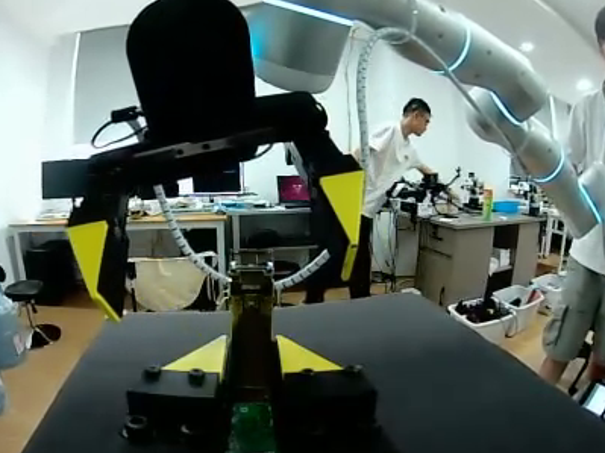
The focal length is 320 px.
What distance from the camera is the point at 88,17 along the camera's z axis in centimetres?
196.6

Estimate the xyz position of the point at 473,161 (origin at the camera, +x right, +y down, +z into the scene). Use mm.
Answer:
(1998, -718, 3246)

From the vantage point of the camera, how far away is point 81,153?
2.410 meters

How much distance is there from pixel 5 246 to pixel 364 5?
2.702 m

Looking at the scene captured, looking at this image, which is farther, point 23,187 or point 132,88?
point 132,88

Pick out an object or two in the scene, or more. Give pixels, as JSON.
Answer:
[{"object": "small metal module", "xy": [250, 303]}]

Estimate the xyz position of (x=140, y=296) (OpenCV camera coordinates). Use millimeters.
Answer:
(-752, 336, 1336)

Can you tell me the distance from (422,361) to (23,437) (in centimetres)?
148.9

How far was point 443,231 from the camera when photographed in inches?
74.45

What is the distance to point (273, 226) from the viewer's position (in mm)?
2718

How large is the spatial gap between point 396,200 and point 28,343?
267.8 centimetres

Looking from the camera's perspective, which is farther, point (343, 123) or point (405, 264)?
point (343, 123)

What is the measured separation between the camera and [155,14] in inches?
4.85

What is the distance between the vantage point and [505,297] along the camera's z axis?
1.930m

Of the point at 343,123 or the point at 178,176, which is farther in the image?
the point at 343,123

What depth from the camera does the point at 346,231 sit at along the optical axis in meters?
0.117

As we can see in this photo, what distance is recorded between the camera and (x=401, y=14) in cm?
26.4

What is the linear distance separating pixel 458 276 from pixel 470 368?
1.620 meters
